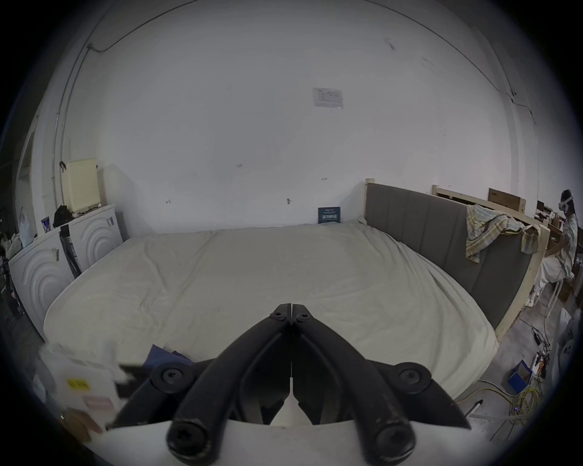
Prompt: I need the actual distance from point (268, 326) to point (305, 361), not the on-screen one. Measure in millimetres.
Response: 28

Prompt: Find out if point (266, 151) is farther than 2400 mm from the camera
Response: No.

Prompt: I need the actual distance from point (195, 286) to point (434, 264), not the on-screen one. Measure in millimetres.
Response: 949

Prompt: Point (438, 170) is how far from the camera (millimetres)?
Response: 1239

Prompt: What depth does the camera see point (434, 264) at (millimetres)?
Response: 533

Prompt: Note to self: check how much farther point (172, 194) is from the camera than point (305, 361). Measure in millimetres.
Response: 1073

Prompt: I want to know how far point (268, 326) is from the camera. Measure in millimetres.
Response: 83

